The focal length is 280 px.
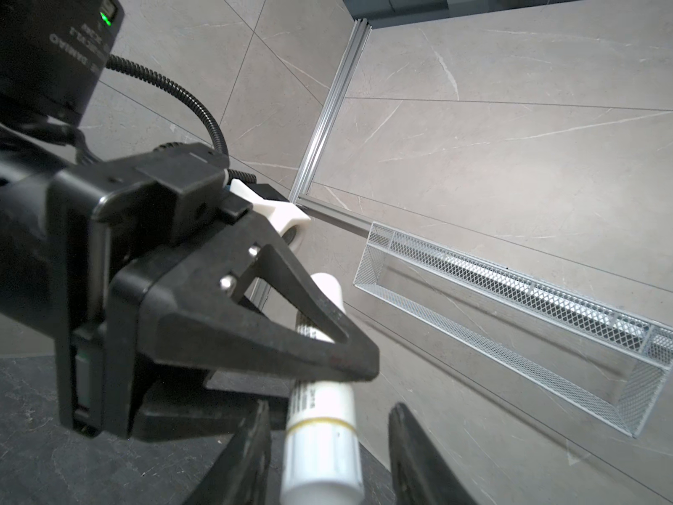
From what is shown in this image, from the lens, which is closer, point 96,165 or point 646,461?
point 96,165

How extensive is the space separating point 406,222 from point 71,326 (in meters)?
0.645

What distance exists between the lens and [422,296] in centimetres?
62.1

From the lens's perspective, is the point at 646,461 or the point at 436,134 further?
the point at 436,134

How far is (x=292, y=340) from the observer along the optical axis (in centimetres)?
9.4

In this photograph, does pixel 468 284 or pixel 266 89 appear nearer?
pixel 468 284

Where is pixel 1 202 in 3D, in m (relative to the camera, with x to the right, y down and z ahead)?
(-0.103, -0.015, 0.085)

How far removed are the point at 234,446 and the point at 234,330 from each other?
0.088ft

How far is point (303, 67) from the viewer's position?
77.5 centimetres

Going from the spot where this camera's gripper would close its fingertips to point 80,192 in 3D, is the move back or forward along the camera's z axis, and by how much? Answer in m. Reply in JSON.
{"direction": "back", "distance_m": 0.029}

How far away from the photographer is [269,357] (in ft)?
0.289

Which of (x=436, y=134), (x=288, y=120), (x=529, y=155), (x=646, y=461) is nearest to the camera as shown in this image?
(x=646, y=461)

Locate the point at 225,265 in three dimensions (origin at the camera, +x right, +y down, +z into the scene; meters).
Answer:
(-0.038, 0.004, 0.095)

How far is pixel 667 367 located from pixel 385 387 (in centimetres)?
42.9

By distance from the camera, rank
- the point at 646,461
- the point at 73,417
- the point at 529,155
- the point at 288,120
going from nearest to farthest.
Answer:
the point at 73,417 < the point at 646,461 < the point at 529,155 < the point at 288,120

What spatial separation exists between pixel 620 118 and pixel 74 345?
739 mm

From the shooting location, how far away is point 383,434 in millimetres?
604

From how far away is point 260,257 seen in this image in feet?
0.383

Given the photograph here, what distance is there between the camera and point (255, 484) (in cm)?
6.3

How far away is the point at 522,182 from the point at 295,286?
0.593 meters

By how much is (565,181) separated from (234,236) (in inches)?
24.47

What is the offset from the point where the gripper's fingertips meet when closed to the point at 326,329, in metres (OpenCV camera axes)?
(-0.001, -0.021, 0.022)

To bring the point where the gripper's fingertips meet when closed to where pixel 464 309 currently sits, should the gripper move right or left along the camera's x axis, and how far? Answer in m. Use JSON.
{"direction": "right", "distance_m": 0.260}

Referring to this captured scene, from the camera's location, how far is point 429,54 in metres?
0.735

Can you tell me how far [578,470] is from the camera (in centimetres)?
44.2

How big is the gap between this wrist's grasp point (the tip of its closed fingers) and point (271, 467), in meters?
0.450

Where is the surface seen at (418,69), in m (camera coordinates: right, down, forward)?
(0.214, -0.447, 0.743)
